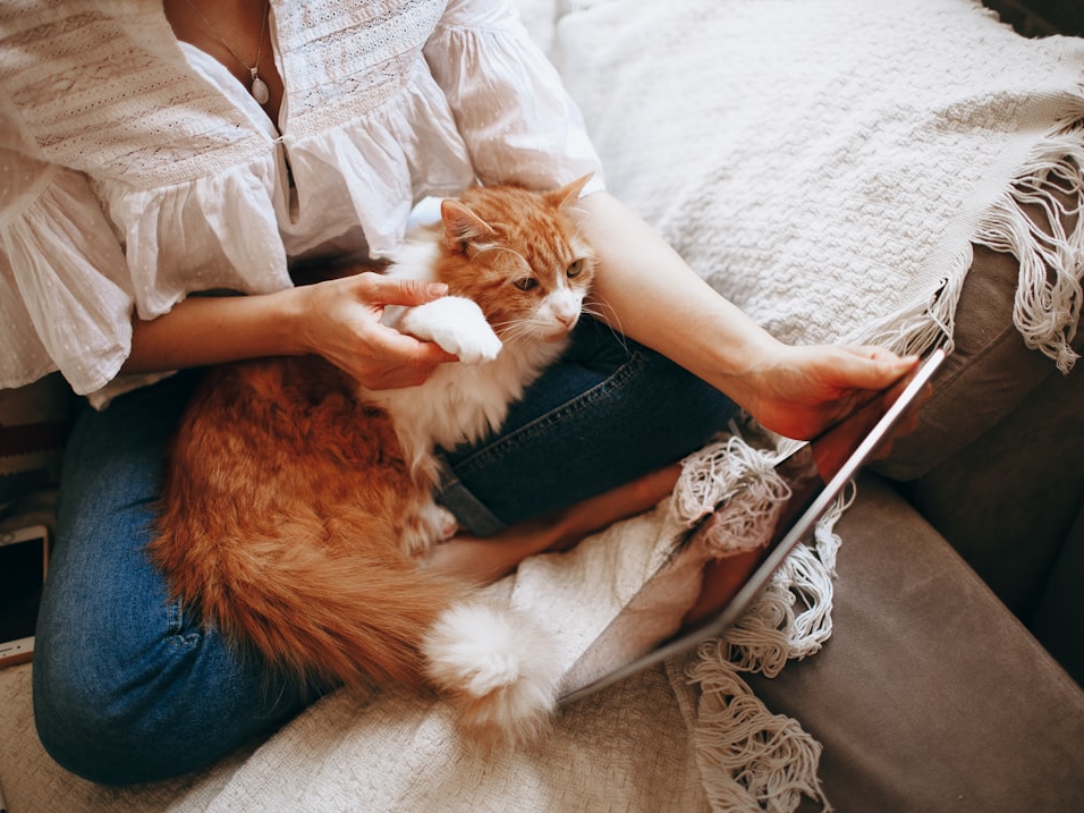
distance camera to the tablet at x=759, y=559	51.7cm
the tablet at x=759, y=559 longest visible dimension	32.8cm
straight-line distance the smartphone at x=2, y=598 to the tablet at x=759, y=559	60.4cm
